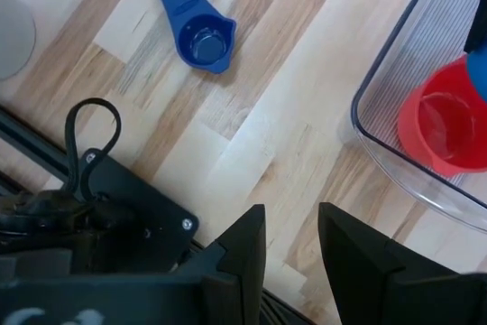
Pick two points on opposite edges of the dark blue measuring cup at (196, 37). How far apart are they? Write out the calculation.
Actual size ≈ 5.4 cm
Opposite edges: (174, 37), (233, 37)
Apparent size = 233 − 174 = 59 px
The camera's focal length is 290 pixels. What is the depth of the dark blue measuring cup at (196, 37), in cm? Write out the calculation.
Depth = focal length × actual size / apparent size = 290 × 5.4 / 59 = 26.5 cm
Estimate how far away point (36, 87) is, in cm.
29.4
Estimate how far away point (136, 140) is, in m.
0.287
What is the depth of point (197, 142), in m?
0.285
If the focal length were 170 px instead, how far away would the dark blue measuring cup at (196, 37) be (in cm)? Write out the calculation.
Depth = focal length × actual size / apparent size = 170 × 5.4 / 59 = 15.6 cm
